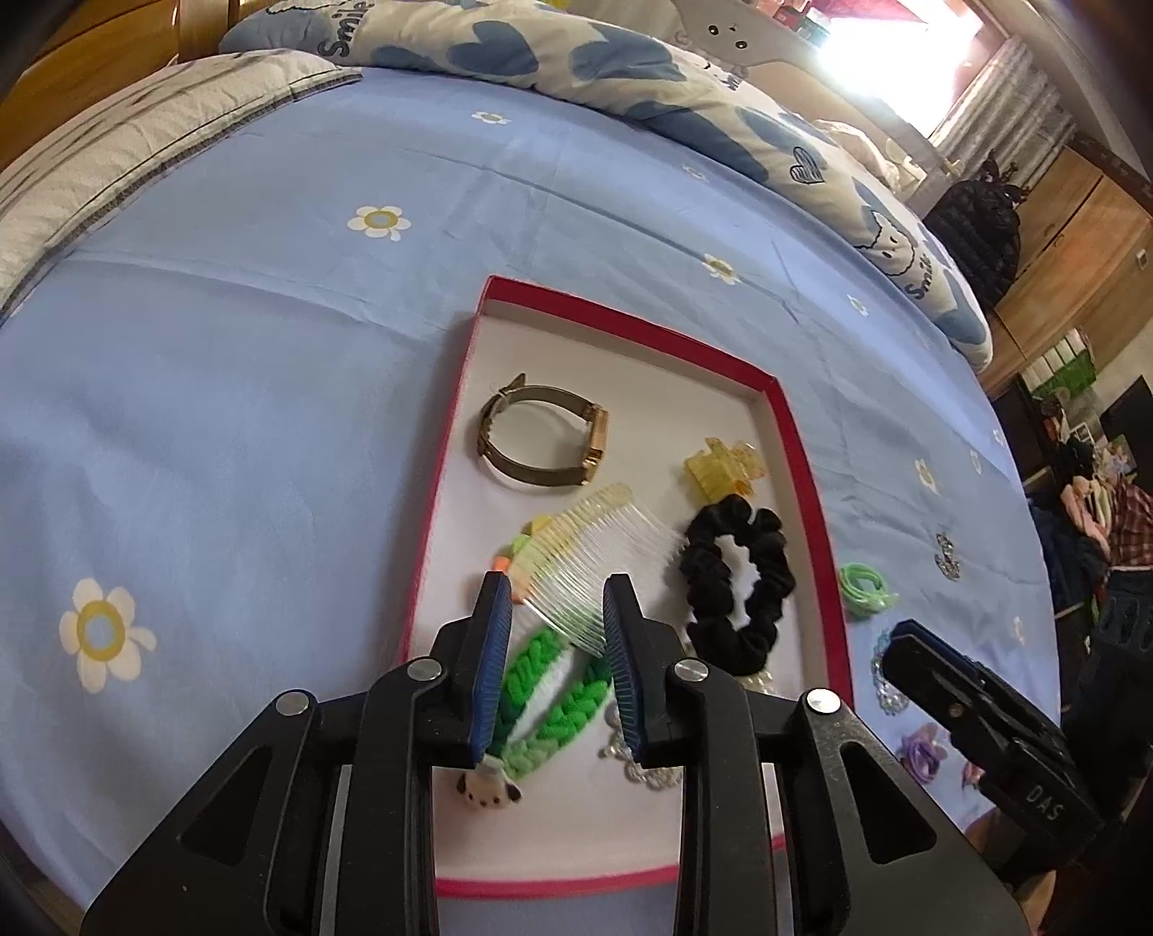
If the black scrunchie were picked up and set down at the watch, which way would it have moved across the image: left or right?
Left
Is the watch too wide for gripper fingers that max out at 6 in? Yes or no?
No
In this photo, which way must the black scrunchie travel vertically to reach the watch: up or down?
Up
